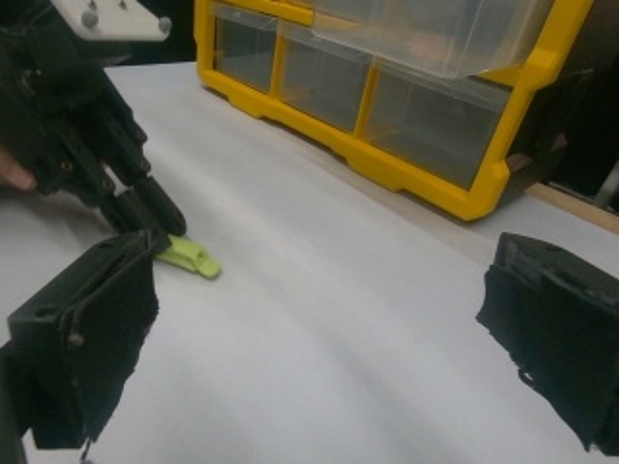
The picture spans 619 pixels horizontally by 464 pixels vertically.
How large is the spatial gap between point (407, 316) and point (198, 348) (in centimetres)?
11.9

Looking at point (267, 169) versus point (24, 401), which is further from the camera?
point (267, 169)

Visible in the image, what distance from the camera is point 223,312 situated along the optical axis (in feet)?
0.731

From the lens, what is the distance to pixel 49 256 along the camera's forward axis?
0.235 m

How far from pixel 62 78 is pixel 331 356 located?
0.201 metres

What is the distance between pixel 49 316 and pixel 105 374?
17 mm

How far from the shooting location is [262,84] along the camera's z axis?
1.543 ft

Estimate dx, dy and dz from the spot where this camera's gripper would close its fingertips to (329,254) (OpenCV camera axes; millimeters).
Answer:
(13, 9, 171)

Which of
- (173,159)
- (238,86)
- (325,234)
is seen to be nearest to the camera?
(325,234)

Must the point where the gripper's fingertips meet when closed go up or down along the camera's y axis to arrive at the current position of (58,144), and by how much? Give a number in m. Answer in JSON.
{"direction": "up", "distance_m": 0.051}

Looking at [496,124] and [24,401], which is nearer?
[24,401]

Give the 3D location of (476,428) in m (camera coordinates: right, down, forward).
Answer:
(0.074, 0.087, 0.192)

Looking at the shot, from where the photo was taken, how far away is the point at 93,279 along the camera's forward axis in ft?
0.222

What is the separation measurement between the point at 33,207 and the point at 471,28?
288 millimetres

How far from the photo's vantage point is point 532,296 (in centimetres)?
8.2

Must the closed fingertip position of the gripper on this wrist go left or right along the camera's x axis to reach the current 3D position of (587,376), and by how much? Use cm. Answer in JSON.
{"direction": "right", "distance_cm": 4.5}

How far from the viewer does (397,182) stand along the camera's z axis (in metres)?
0.367

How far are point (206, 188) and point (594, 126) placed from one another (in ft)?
5.297

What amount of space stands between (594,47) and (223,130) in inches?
12.44

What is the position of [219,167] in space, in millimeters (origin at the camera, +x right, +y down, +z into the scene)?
(-79, -57, 364)

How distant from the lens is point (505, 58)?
262 millimetres

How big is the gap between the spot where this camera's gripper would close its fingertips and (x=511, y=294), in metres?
0.048

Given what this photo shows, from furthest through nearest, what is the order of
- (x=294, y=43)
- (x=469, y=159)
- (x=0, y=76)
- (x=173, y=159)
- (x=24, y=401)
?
(x=294, y=43), (x=173, y=159), (x=469, y=159), (x=0, y=76), (x=24, y=401)

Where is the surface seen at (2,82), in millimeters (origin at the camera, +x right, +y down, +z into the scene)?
(-147, -72, 190)

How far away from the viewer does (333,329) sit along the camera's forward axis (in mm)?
227

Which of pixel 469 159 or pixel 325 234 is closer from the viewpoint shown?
pixel 325 234

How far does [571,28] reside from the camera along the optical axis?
26.0 centimetres
